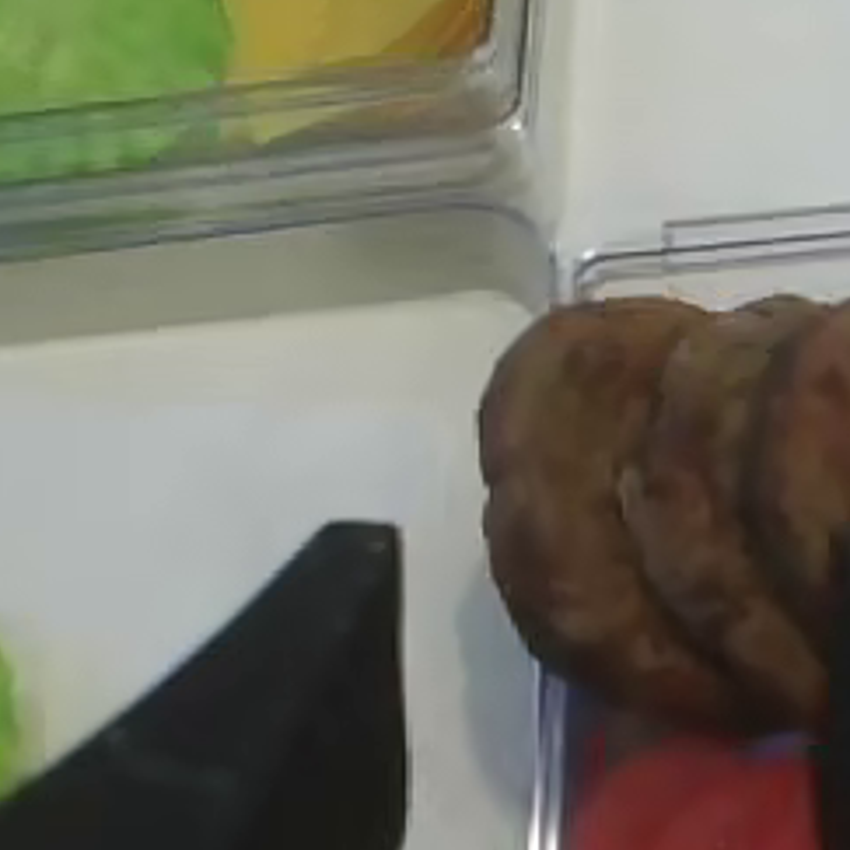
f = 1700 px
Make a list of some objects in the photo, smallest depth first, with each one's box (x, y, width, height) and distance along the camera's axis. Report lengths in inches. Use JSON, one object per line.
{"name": "brown burger patty", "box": [619, 297, 207, 431], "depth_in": 12.2}
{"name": "brown burger patty", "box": [479, 297, 270, 431], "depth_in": 12.6}

